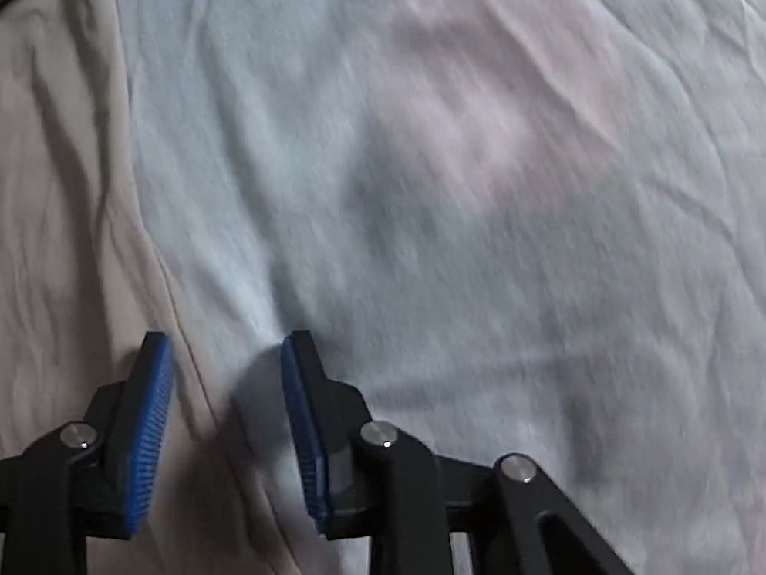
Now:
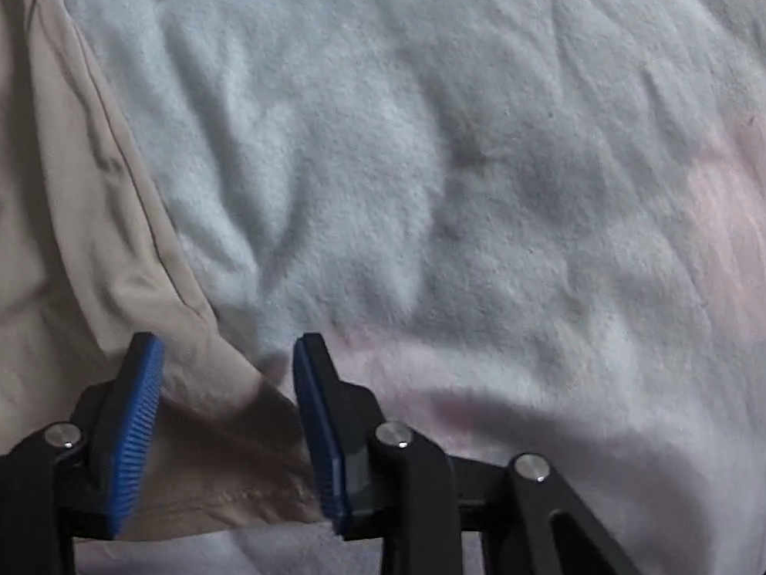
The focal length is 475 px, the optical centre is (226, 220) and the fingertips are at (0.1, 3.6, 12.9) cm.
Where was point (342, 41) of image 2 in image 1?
[491, 346]
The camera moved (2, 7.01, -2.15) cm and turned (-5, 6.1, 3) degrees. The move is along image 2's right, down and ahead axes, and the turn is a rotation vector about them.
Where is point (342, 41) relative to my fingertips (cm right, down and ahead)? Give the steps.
In image 1: (491, 346)
Lens distortion: too large to triangulate
Depth by eye: about 12.7 cm
Right of the camera: about 3.3 cm
Down from the camera: about -5.2 cm
Offset = (right, down, depth) - fingertips = (3.3, -5.2, 12.7) - (0.1, 3.6, 12.9) = (3.2, -8.8, -0.2) cm
Between the fingers? no
